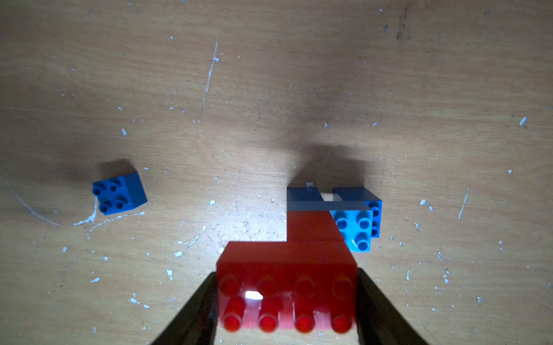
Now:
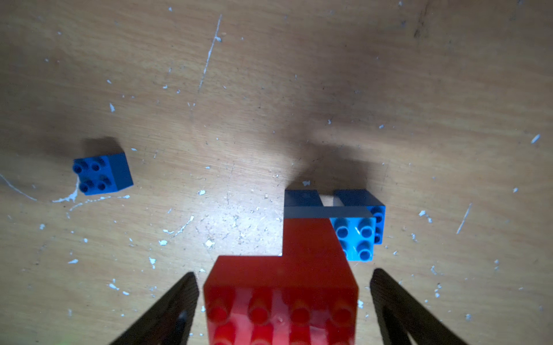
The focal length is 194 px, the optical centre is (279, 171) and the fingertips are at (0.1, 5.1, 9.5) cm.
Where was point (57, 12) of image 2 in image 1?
[70, 51]
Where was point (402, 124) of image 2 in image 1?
[394, 120]
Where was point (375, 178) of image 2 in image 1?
[374, 173]
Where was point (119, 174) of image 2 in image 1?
[134, 192]
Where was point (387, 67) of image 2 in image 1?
[374, 69]
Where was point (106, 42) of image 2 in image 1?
[116, 73]
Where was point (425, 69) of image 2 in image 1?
[411, 67]
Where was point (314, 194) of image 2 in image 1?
[314, 191]
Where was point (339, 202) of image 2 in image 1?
[338, 198]
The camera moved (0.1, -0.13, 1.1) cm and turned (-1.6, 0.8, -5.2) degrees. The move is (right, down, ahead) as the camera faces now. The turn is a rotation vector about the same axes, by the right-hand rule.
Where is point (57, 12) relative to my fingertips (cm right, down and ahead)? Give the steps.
Same point in image 1: (70, 51)
Lens distortion: small
Corrected for the turn = (70, 51) rotated by (1.6, -0.8, 5.2) degrees = (72, 22)
Parallax in x = 72 - 57 = 15 px
Pixels from centre = 72 - 279 = -207 px
Depth = (focal length × move right - pixels from centre × move ahead) / parallax = (194 × 0.1 - (-207) × 1.1) / 15 = (19.4 - (-227.7)) / 15 = 247.1 / 15 = 16.5 cm
Right of the camera ≈ -19.0 cm
Down from the camera ≈ -12.6 cm
From the fingertips = (right, down, depth) - fingertips = (-19.0, -12.6, 16.5) - (0.1, 5.1, 9.5) = (-19.1, -17.7, 7.0) cm
Would closing now pinch that exact spot? no
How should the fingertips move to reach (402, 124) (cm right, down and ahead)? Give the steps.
Same point in image 1: (394, 120)
Lens distortion: small
Corrected for the turn = (394, 120) rotated by (1.6, -0.8, 5.2) degrees = (396, 125)
Parallax in x = 396 - 402 = -6 px, too small to triangulate
Depth by eye ≈ 17.1 cm
Right of the camera ≈ 10.8 cm
Down from the camera ≈ -3.8 cm
From the fingertips = (right, down, depth) - fingertips = (10.8, -3.8, 17.1) - (0.1, 5.1, 9.5) = (10.7, -8.9, 7.6) cm
Would closing now pinch that exact spot? no
